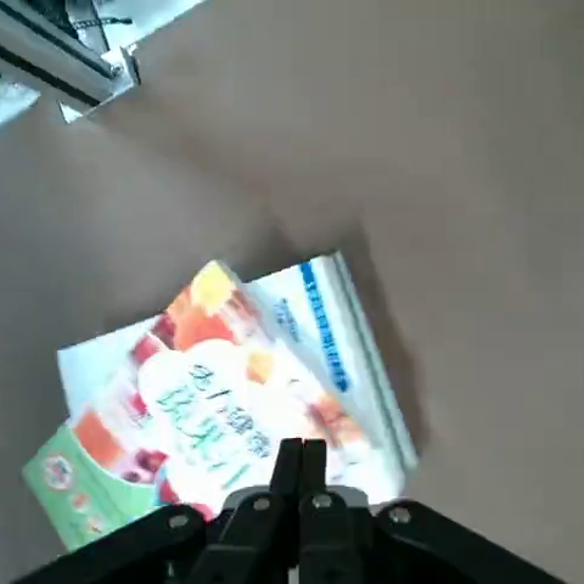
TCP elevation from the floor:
8 in
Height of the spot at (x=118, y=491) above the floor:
2 in
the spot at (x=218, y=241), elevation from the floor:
0 in
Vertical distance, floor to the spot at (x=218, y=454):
2 in
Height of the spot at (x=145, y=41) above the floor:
0 in
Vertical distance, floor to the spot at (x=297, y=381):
2 in
